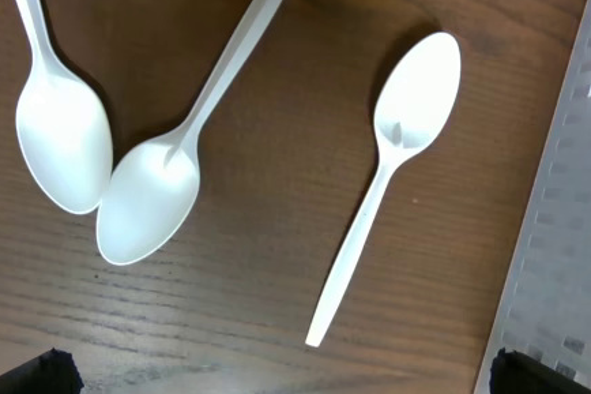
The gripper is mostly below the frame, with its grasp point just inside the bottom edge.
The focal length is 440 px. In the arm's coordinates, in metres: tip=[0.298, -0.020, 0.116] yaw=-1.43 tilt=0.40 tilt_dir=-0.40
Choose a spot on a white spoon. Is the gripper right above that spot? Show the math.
White spoon: at (420, 90)
Where the gripper would land: (222, 256)
Gap right in the picture ≈ 0.097 m
Gap up in the picture ≈ 0.082 m
Picture right, in the arm's axes = (cos(yaw), sin(yaw)) = (cos(-1.43), sin(-1.43)) = (0.140, -0.990)
Picture up, in the arm's axes = (-sin(yaw), cos(yaw)) = (0.990, 0.140)
Move = gap right * picture right + gap up * picture up = 0.097 * (0.140, -0.990) + 0.082 * (0.990, 0.140) = (0.095, -0.085) m
Goal = tip + move = (0.298, -0.020) + (0.095, -0.085) = (0.393, -0.105) m
Length of the move = sqrt(0.095^2 + (-0.085)^2) = 0.127 m
Lined up (within 0.02 m)? 0.127 >= 0.02, so no
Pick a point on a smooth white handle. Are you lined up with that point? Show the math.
Smooth white handle: at (360, 231)
Where the gripper would land: (222, 256)
Gap right in the picture ≈ 0.071 m
Gap up in the picture ≈ 0.012 m
Picture right, in the arm's axes = (cos(yaw), sin(yaw)) = (cos(-1.43), sin(-1.43)) = (0.140, -0.990)
Picture up, in the arm's axes = (-sin(yaw), cos(yaw)) = (0.990, 0.140)
Move = gap right * picture right + gap up * picture up = 0.071 * (0.140, -0.990) + 0.012 * (0.990, 0.140) = (0.022, -0.069) m
Goal = tip + move = (0.298, -0.020) + (0.022, -0.069) = (0.320, -0.089) m
Length of the move = sqrt(0.022^2 + (-0.069)^2) = 0.072 m
Lined up (within 0.02 m)? 0.072 >= 0.02, so no
